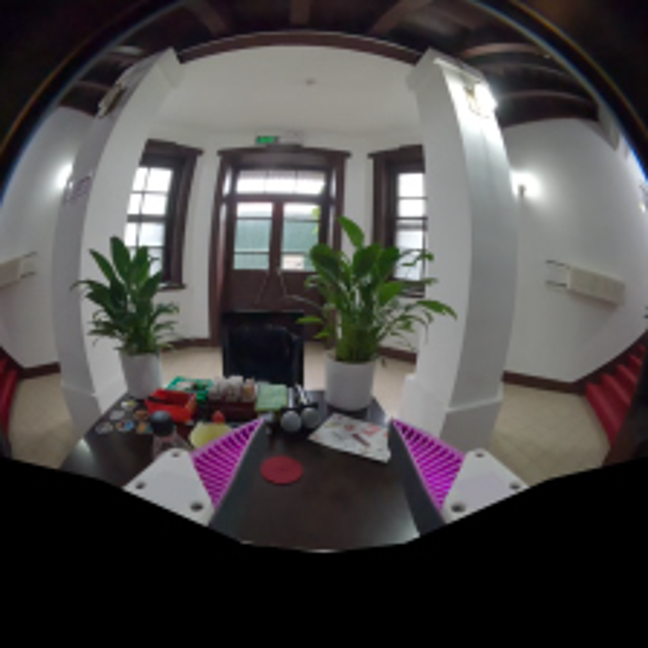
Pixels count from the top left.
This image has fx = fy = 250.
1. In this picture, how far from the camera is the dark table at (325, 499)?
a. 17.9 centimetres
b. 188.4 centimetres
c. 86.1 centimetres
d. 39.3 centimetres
d
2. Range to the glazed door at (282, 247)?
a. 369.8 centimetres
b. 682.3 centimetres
a
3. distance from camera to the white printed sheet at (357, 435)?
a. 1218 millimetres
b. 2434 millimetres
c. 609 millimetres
c
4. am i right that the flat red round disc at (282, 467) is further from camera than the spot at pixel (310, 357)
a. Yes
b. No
b
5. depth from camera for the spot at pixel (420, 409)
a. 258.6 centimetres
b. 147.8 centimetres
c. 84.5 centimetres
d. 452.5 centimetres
b
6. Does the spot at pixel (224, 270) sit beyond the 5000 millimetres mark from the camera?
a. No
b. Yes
a
